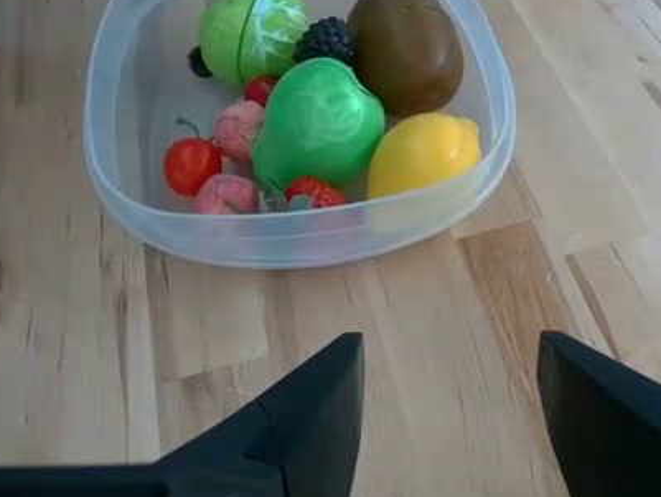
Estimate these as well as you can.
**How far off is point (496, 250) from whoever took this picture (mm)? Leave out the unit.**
228

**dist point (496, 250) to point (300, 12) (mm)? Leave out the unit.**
138

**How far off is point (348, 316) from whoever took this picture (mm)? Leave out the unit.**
219

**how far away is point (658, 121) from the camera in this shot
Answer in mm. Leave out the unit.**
259

